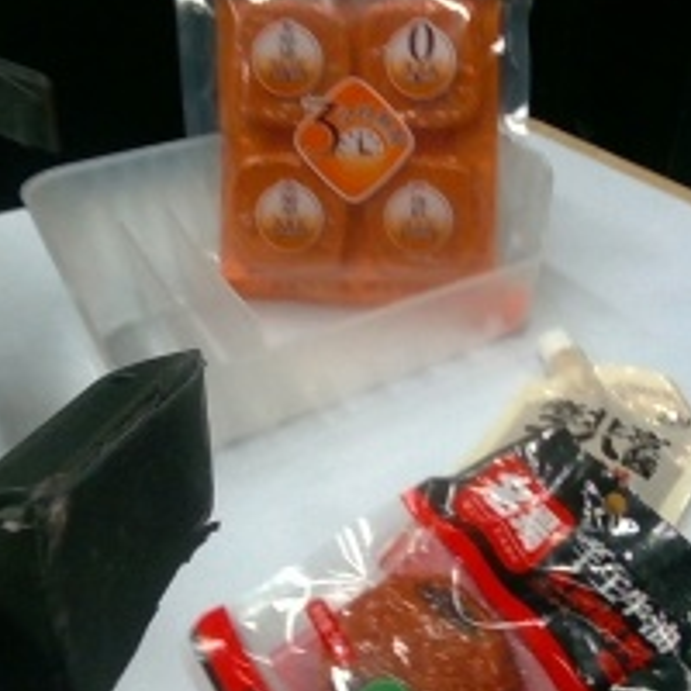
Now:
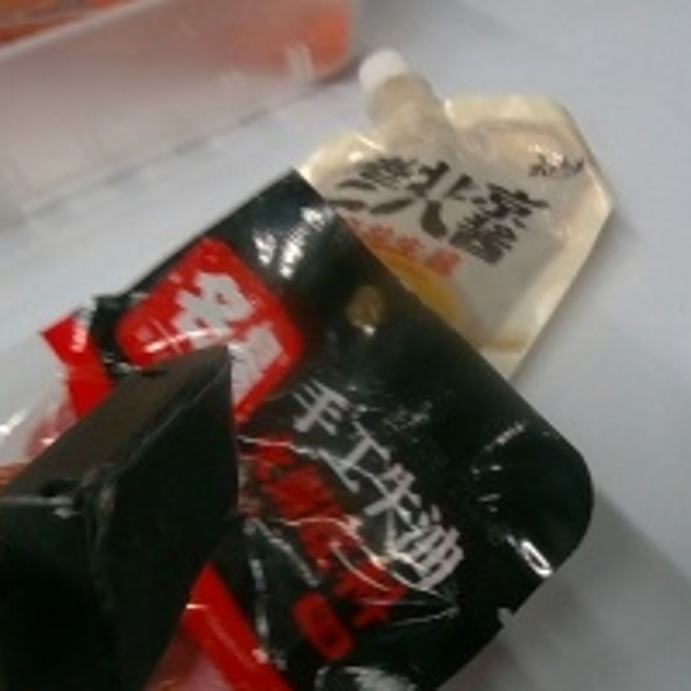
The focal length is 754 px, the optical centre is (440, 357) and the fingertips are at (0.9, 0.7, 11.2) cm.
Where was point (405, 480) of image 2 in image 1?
[641, 597]
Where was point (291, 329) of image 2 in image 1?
[564, 511]
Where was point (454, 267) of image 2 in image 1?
[626, 479]
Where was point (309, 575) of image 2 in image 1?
[599, 641]
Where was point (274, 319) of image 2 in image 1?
[551, 503]
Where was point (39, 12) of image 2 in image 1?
[321, 272]
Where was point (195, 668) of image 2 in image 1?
[540, 685]
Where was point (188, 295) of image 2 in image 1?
[493, 484]
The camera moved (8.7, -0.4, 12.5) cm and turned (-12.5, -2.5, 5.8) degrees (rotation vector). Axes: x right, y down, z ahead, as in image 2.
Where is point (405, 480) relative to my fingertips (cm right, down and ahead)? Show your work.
Match in image 1: (641, 597)
Lens distortion: small
Corrected for the turn = (641, 597) rotated by (12.5, 2.5, -5.8) degrees = (682, 405)
Shift in x = 682 - 405 = 277 px
Pixels from centre = 682 - 440 = 242 px
Depth = (focal length * move right - pixels from centre * move ahead) / shift = (754 * 8.7 - 242 * 12.5) / 277 = (6559.8 - 3025) / 277 = 3534.8 / 277 = 12.8 cm
Right of the camera = (x - centre x) * depth / focal length = (405 - 440) * 12.8 / 754 = -0.6 cm
Down from the camera = (y - centre y) * depth / focal length = (480 - 357) * 12.8 / 754 = 2.1 cm
Offset = (right, down, depth) - fingertips = (-0.6, 2.1, 12.8) - (0.9, 0.7, 11.2) = (-1.5, 1.4, 1.6) cm
Would closing now pinch that exact spot? no
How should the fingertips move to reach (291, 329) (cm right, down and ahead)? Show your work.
Match in image 1: (564, 511)
Lens distortion: small
Corrected for the turn = (564, 511) rotated by (12.5, 2.5, -5.8) degrees = (602, 330)
Shift in x = 602 - 291 = 311 px
Pixels from centre = 602 - 440 = 162 px
Depth = (focal length * move right - pixels from centre * move ahead) / shift = (754 * 8.7 - 162 * 12.5) / 311 = (6559.8 - 2025) / 311 = 4534.8 / 311 = 14.6 cm
Right of the camera = (x - centre x) * depth / focal length = (291 - 440) * 14.6 / 754 = -2.9 cm
Down from the camera = (y - centre y) * depth / focal length = (329 - 357) * 14.6 / 754 = -0.5 cm
Offset = (right, down, depth) - fingertips = (-2.9, -0.5, 14.6) - (0.9, 0.7, 11.2) = (-3.8, -1.2, 3.4) cm
Would closing now pinch that exact spot? no
